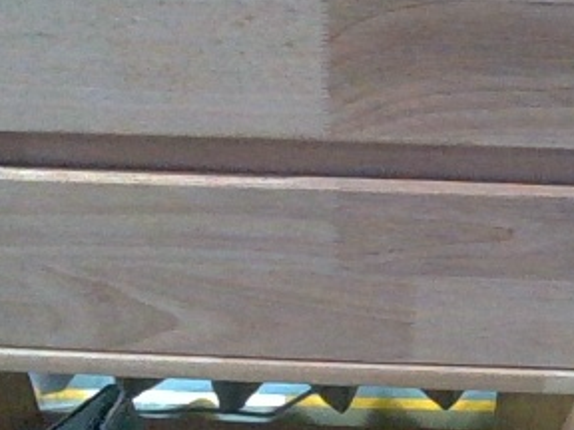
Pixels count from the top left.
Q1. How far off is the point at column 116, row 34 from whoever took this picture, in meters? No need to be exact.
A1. 0.43 m from the camera.

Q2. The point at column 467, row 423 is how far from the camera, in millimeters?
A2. 915 mm.

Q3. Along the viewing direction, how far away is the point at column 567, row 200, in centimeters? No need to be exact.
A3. It's roughly 44 cm from the lens.

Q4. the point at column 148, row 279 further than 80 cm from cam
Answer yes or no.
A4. no

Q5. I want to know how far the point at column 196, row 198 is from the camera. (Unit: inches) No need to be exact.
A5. Approximately 18 in.

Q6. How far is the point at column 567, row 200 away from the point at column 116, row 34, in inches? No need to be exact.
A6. 10 in or so.

